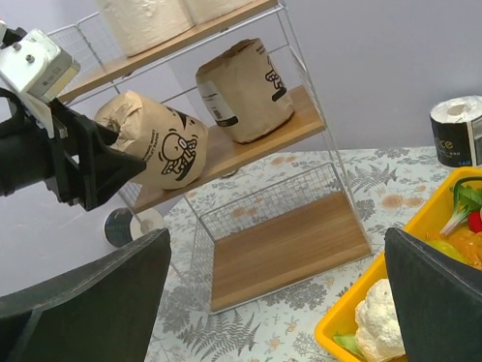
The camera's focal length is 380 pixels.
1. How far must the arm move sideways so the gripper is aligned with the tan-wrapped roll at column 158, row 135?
left by 14.3 centimetres
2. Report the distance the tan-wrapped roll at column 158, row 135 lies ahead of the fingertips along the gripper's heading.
25.3 centimetres
